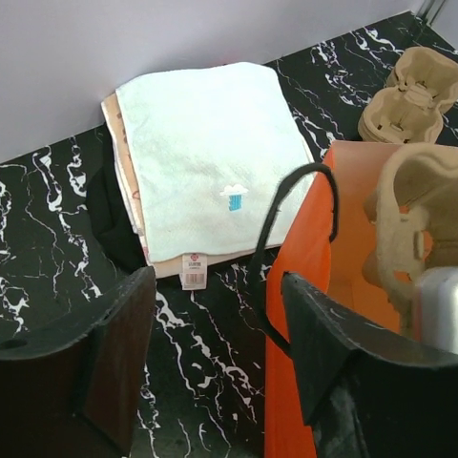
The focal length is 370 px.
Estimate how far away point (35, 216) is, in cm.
49.0
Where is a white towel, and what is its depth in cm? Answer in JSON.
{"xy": [215, 138], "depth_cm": 50.3}
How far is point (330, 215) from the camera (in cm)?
22.9
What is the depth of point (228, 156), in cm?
50.0
